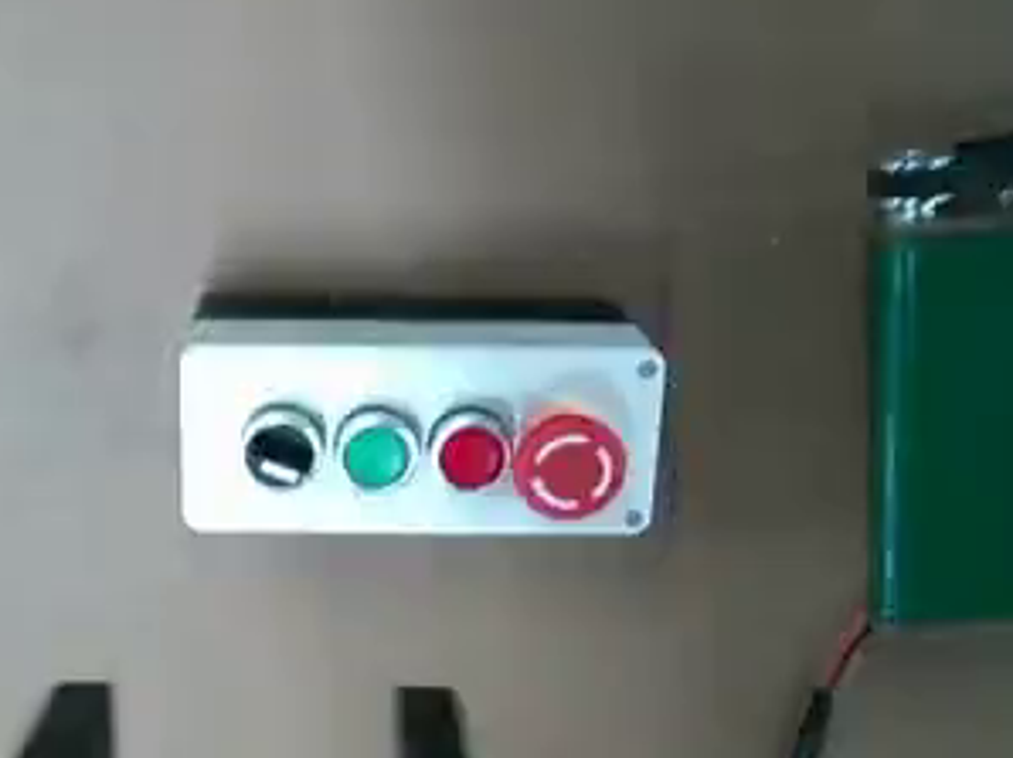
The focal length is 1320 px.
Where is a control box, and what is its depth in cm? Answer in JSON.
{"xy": [423, 423], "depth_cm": 46.4}
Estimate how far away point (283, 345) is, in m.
0.461
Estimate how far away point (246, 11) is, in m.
0.490
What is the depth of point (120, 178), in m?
0.506
